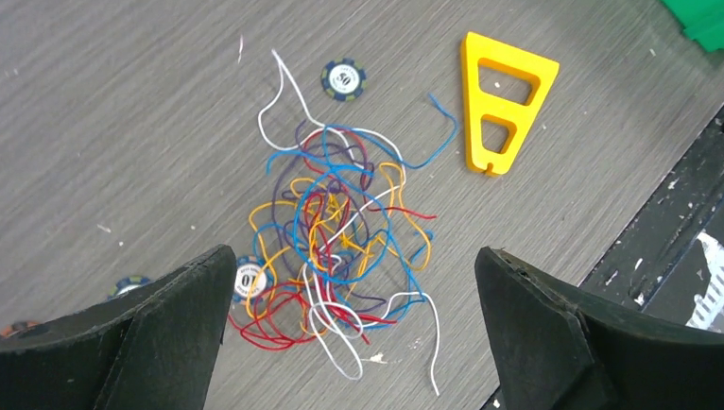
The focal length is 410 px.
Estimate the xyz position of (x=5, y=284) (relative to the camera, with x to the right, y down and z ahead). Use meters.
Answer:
(-0.271, 0.061, 0.313)

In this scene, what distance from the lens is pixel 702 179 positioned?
0.417 m

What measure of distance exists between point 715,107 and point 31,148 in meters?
0.656

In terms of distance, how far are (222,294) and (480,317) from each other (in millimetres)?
287

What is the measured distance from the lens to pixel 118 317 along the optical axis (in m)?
0.082

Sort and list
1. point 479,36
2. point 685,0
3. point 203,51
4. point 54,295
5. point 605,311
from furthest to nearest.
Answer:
1. point 685,0
2. point 479,36
3. point 203,51
4. point 54,295
5. point 605,311

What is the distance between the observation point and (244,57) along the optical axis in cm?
35.9

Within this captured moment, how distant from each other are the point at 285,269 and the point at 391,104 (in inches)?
6.91

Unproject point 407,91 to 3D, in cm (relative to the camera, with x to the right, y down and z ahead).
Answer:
(4.3, -10.6, 37.9)

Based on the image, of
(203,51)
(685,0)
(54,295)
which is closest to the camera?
(54,295)

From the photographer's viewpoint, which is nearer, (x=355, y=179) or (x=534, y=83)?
(x=355, y=179)

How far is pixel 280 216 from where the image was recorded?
0.349 metres

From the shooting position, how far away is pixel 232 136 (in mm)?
350

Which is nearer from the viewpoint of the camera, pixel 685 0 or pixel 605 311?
pixel 605 311

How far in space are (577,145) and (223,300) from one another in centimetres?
38.1

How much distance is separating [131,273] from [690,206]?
53.1cm

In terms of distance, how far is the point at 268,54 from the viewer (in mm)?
363

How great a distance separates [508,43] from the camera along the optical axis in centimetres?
40.0

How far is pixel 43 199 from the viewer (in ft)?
1.060

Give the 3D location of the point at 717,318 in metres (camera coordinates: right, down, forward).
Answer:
(0.357, 0.114, 0.399)

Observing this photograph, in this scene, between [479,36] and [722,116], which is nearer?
[479,36]

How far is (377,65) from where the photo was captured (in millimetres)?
377

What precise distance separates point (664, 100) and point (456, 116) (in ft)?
0.771
